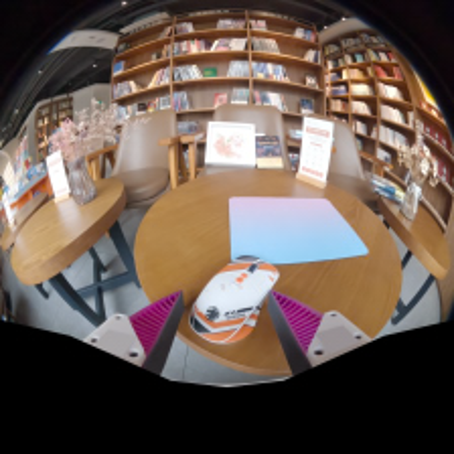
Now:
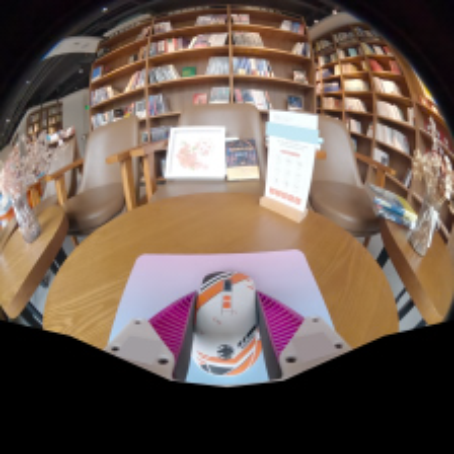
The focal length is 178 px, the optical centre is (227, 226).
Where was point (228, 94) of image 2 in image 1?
[247, 95]
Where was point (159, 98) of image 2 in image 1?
[183, 95]
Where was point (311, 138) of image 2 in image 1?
[329, 136]
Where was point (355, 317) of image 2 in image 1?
[365, 231]
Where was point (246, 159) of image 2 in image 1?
[272, 151]
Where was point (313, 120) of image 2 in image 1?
[330, 125]
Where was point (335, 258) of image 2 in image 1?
[347, 206]
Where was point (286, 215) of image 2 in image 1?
[314, 184]
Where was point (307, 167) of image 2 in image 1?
[326, 153]
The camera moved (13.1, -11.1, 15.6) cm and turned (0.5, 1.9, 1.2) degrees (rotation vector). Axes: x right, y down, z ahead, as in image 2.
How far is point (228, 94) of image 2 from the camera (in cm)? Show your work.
Same point in image 1: (247, 95)
Lens distortion: too large to triangulate
Depth ~ 134.2 cm
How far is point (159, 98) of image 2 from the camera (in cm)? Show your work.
Same point in image 1: (183, 95)
Lens distortion: too large to triangulate
Depth ~ 134.2 cm
